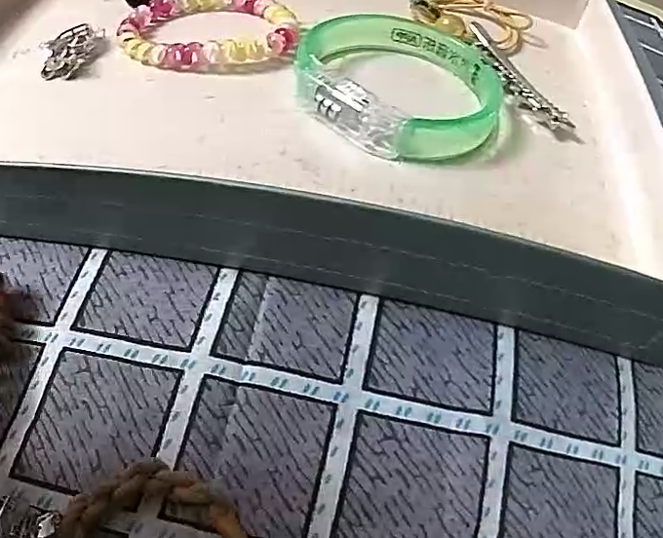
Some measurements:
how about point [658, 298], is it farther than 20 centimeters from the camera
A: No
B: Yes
A

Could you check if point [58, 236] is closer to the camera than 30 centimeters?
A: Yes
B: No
A

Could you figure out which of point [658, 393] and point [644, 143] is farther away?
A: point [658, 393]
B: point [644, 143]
B

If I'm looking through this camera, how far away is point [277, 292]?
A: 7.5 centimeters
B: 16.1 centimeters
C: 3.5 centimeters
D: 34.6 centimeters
B

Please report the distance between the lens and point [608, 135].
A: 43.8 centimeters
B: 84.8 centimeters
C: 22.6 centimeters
C

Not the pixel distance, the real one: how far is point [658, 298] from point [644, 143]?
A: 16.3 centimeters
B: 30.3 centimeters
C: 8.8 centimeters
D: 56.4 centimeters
C

